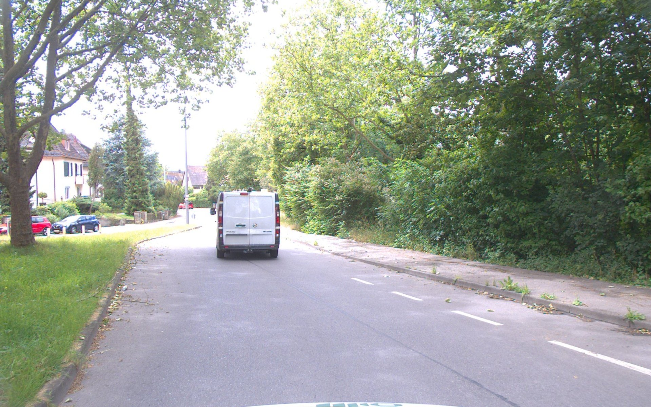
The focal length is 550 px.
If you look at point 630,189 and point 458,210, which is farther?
point 458,210

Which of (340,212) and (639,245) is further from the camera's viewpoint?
(340,212)

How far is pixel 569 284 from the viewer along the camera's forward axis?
960 cm

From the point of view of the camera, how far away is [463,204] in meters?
15.2

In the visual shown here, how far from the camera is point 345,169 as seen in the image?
26464 millimetres

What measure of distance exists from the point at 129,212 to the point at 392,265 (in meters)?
59.5

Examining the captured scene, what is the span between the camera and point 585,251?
11100 mm

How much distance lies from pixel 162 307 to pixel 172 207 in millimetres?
73937

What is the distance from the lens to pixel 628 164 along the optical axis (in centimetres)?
1125

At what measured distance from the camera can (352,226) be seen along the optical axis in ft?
82.7

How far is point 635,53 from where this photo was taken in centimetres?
951

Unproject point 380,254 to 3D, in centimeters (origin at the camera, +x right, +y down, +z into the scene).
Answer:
(150, 155, 1649)

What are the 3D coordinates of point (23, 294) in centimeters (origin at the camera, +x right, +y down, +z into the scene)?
(-429, 126, 764)

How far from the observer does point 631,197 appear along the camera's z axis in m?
10.1

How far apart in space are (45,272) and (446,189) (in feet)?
36.0

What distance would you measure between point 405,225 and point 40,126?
12.6 metres

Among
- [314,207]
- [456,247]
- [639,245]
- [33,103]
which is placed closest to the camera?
[639,245]

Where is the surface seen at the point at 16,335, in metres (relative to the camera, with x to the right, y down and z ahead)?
(-3.00, 1.23, 5.23)

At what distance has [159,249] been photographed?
63.0 feet

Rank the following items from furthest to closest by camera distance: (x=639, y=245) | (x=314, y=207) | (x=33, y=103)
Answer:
(x=314, y=207) → (x=33, y=103) → (x=639, y=245)

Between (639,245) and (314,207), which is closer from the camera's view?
(639,245)

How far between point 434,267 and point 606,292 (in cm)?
416

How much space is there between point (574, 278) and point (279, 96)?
22676 millimetres
